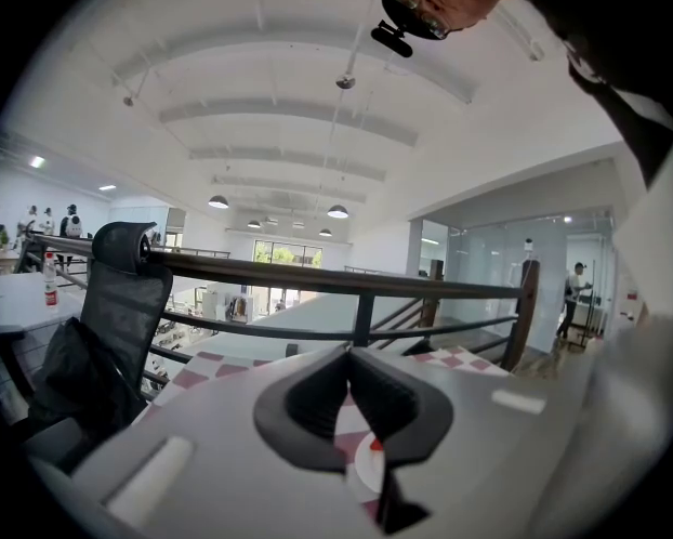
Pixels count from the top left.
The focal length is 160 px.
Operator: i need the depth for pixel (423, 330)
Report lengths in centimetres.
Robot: approximately 64.7 centimetres
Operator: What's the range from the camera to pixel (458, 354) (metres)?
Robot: approximately 0.523 metres
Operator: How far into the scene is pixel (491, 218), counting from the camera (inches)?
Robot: approximately 98.0 inches
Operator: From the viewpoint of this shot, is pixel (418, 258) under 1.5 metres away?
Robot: nope
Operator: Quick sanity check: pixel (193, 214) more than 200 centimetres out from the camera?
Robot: yep
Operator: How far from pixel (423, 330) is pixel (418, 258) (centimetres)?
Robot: approximately 296.4 centimetres
